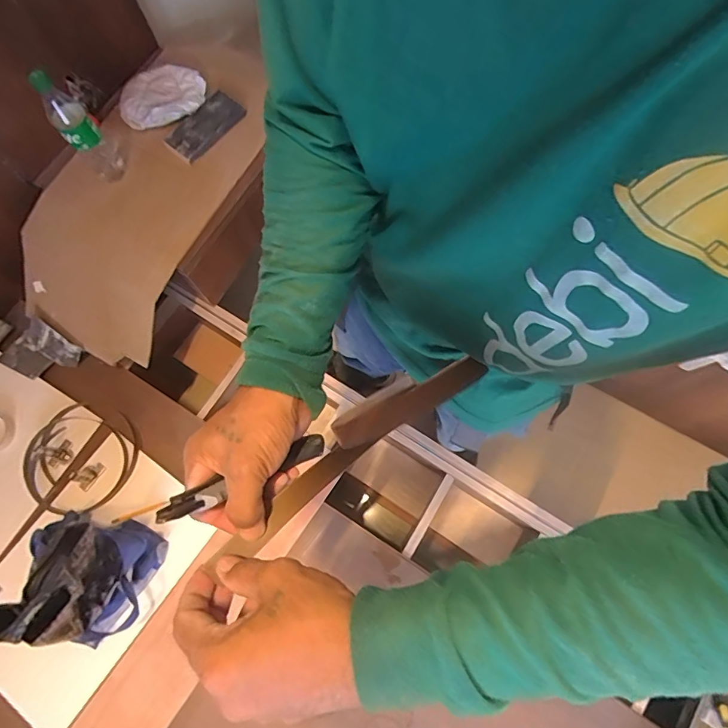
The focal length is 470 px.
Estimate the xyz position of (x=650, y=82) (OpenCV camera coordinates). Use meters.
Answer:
(0.098, -0.096, 0.160)

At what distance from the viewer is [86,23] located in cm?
92.6

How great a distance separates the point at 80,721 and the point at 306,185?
1069mm

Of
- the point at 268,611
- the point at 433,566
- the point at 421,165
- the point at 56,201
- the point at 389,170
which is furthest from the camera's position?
the point at 433,566

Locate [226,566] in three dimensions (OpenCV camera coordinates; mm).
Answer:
(-98, 145, 335)

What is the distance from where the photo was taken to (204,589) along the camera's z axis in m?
0.334

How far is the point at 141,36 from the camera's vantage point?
1.039 metres

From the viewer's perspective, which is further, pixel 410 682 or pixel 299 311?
pixel 299 311

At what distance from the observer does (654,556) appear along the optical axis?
231 millimetres

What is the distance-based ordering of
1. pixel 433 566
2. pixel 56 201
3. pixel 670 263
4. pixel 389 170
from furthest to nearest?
pixel 433 566 > pixel 56 201 > pixel 389 170 > pixel 670 263

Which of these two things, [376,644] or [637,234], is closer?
[637,234]

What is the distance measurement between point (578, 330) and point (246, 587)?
10.52 inches

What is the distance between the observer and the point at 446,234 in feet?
1.018

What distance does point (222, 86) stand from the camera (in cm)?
102.3

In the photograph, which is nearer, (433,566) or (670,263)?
(670,263)

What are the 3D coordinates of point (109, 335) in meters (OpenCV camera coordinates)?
(-0.570, -0.065, 1.043)

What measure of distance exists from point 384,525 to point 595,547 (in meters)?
1.053

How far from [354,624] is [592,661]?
0.119 meters

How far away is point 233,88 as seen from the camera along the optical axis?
1019 millimetres

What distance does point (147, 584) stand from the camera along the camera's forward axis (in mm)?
930

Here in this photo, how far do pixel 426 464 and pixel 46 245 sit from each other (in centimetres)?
93.3

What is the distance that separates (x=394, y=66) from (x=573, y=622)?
0.299 m

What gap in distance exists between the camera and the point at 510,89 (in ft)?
0.695
